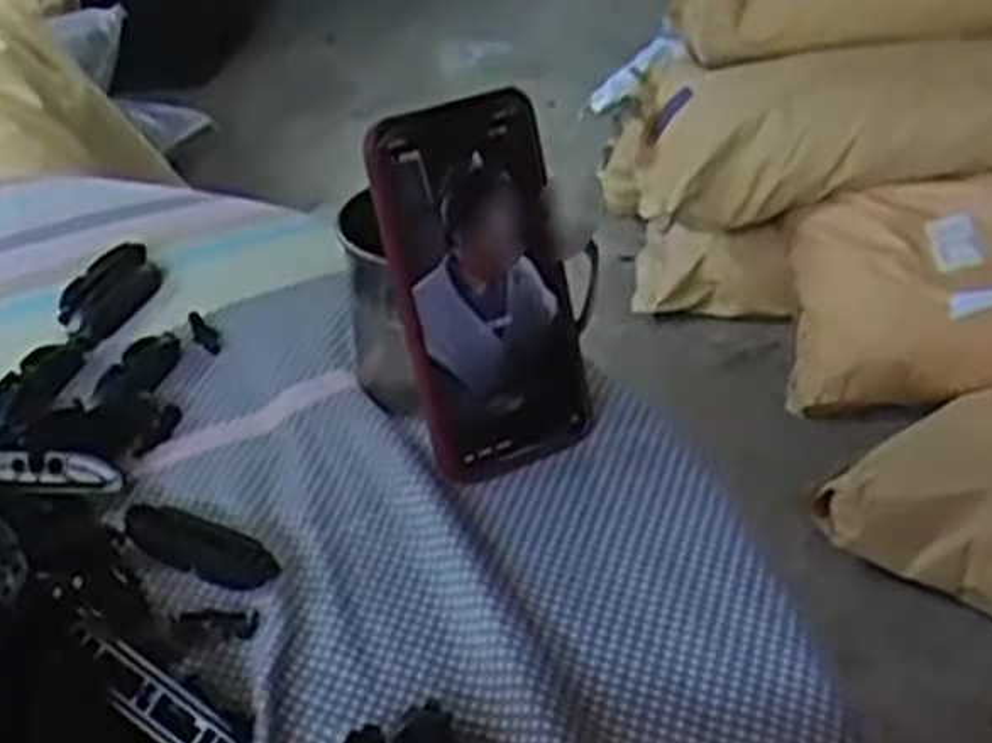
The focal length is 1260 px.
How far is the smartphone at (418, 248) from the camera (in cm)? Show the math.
Edges: (436, 104), (525, 465)
Real size across the line of sight ≈ 16.0 cm
Apparent size = √((525 − 436)² + (465 − 104)²) = 372 px
Depth = focal length × real size / apparent size = 1260 × 16.0 / 372 = 54.2 cm
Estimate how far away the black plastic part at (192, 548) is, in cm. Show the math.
Edges: (124, 516), (275, 578)
Real size across the line of sight ≈ 6.8 cm
Apparent size = √((275 − 124)² + (578 − 516)²) = 163 px
Depth = focal length × real size / apparent size = 1260 × 6.8 / 163 = 52.6 cm
